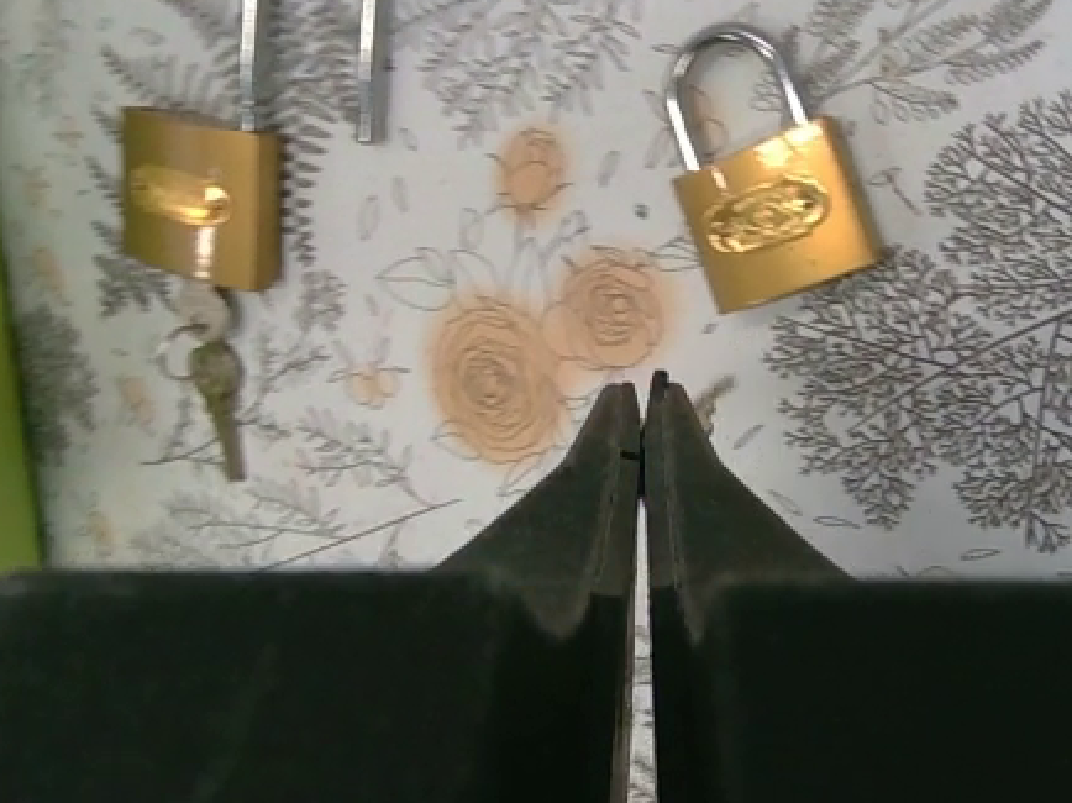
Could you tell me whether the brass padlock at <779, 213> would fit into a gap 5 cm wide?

yes

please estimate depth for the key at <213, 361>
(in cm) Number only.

29.9

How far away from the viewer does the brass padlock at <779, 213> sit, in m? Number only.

0.195

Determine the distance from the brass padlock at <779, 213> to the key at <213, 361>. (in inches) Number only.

7.7

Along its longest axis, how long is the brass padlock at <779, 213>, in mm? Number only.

57

